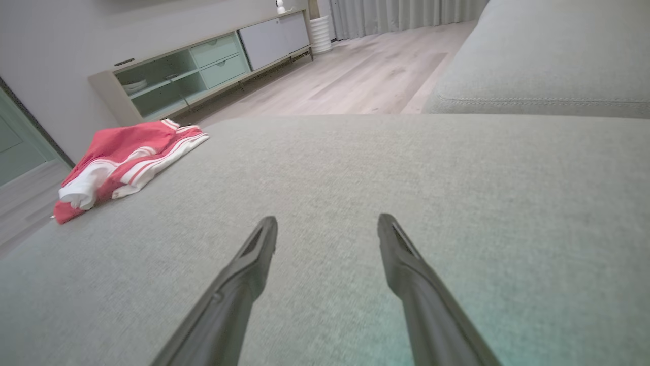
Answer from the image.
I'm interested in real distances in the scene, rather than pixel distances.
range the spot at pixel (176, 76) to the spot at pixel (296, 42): 133.3 cm
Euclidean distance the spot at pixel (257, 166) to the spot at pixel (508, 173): 23.3 cm
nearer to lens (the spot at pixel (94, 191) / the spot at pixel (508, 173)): the spot at pixel (508, 173)
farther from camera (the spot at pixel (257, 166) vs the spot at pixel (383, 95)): the spot at pixel (383, 95)
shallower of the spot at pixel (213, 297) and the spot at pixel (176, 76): the spot at pixel (213, 297)
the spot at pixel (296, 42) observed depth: 253.4 cm
